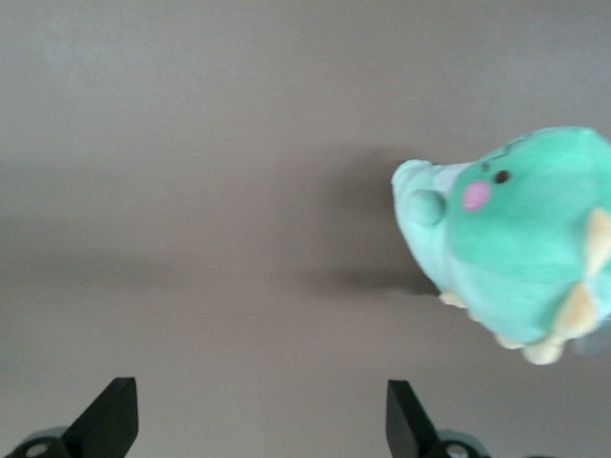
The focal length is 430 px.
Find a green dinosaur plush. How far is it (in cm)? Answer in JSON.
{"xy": [524, 234], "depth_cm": 21.8}
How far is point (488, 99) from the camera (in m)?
0.358
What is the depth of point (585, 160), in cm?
21.1
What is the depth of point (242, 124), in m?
0.369
